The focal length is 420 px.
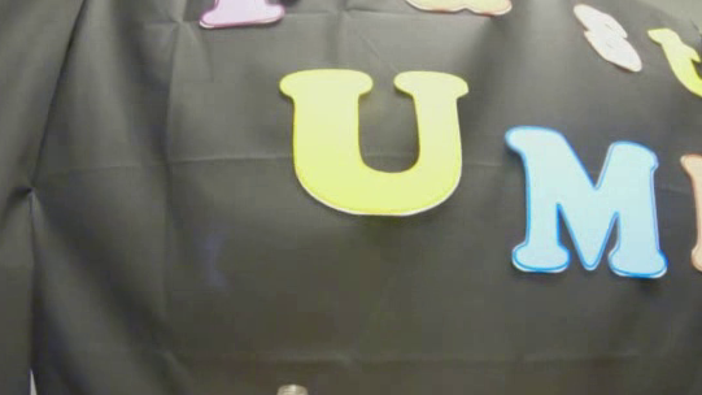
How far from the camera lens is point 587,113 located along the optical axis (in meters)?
0.784

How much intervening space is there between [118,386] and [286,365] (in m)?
0.352

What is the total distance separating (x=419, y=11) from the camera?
85.7 centimetres

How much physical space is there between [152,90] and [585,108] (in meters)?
0.914

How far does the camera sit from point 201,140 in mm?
754

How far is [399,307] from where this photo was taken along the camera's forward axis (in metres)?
0.674

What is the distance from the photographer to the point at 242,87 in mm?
788

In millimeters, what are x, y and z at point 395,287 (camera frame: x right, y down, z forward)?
(77, 169, 683)

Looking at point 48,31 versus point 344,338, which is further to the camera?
point 48,31

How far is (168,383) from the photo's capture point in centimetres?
63.8

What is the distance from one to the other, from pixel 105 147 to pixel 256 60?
0.370 m

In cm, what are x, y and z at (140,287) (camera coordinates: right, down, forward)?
(-38.8, 17.6, 67.8)

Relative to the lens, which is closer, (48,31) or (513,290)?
(513,290)

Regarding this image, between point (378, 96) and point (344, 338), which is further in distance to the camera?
point (378, 96)

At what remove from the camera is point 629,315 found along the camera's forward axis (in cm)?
66.9

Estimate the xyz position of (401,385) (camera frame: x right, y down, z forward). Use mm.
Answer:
(98, 356, 639)

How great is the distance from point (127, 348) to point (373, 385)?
18.69 inches

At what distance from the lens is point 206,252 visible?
69.5 centimetres

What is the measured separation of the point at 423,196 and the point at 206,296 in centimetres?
42.5

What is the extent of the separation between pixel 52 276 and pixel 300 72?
0.686 metres

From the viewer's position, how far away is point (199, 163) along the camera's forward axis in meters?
0.741
